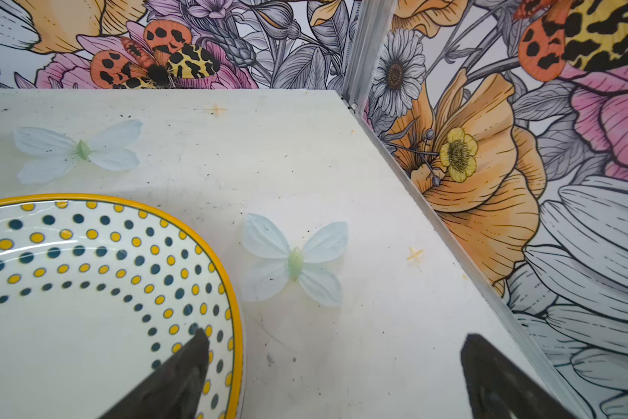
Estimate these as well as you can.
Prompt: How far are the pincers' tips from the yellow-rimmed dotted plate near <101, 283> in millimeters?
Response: 169 millimetres

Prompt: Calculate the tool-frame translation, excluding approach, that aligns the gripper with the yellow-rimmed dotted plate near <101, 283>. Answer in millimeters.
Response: 154 millimetres left, 32 millimetres down

